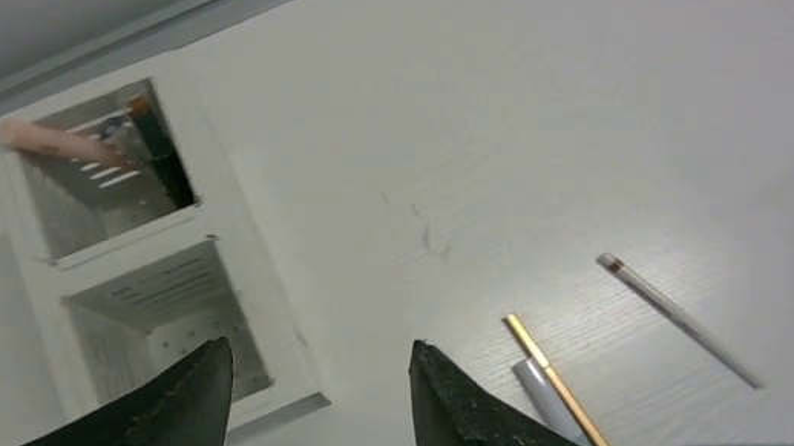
Query: Should the TCP slide left or right to align with the white slotted rack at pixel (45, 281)?
Result: Left
Query: Should the TCP slide left or right to align with the pink stick at pixel (59, 143)?
Result: Left
Query: Should the TCP slide left or right to align with the pale blue stick at pixel (544, 397)?
Result: Right
Query: How far must the jaws travel forward to reach the level of the pale blue stick at pixel (544, 397), in meters?
Result: 0.102 meters
